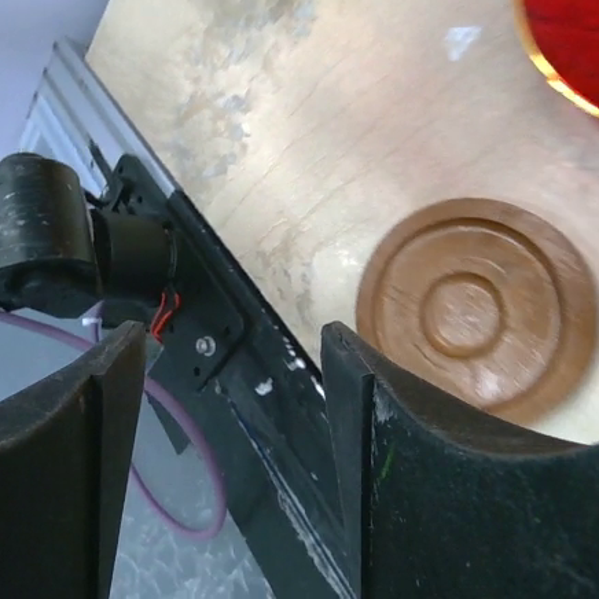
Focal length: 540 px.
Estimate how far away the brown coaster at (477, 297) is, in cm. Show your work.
Physical size ≈ 10.6 cm
Opposite edges: (380, 243), (591, 357)
Size in the image = √((591 − 380)² + (357 − 243)²) = 240 px
Depth = focal length × physical size / size in the image = 540 × 10.6 / 240 = 23.9 cm
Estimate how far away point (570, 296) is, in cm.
22.0
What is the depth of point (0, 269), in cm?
28.1
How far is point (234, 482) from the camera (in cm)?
34.5
